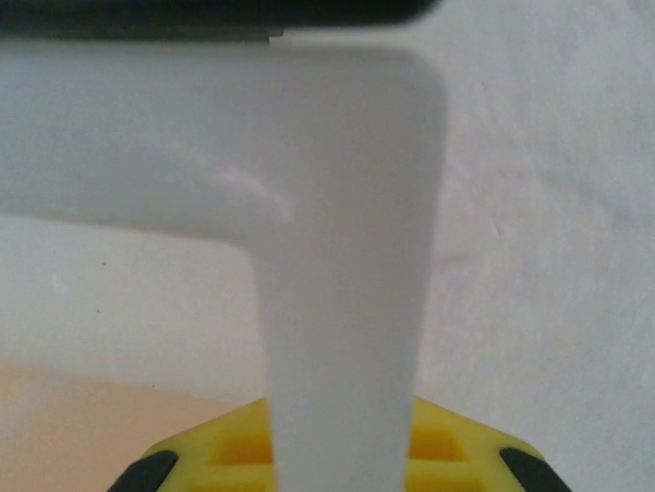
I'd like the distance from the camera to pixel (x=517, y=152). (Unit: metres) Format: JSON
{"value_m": 0.216}

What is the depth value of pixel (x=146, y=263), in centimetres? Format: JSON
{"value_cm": 20.4}

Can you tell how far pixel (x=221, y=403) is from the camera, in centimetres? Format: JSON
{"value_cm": 21.7}

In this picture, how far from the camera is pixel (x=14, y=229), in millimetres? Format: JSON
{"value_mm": 196}

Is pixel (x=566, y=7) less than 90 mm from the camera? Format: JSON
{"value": false}

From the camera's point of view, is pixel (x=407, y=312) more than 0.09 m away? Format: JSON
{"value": true}

